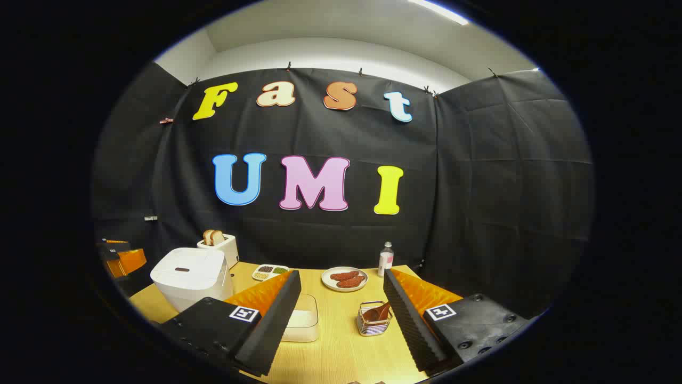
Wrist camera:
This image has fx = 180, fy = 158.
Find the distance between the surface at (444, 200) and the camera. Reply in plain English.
Its depth is about 96.2 cm.

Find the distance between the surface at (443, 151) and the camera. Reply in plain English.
Its depth is about 100.6 cm.

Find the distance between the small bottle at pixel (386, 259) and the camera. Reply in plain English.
Its depth is about 69.1 cm.

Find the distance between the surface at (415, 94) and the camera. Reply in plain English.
Its depth is about 103.3 cm.

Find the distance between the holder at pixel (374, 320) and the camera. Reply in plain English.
Its depth is about 33.2 cm.

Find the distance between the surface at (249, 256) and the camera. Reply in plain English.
Its depth is about 81.8 cm.

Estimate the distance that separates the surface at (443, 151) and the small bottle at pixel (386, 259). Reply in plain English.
Looks like 89.1 cm.

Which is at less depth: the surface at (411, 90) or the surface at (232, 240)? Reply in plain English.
The nearer one is the surface at (232, 240).

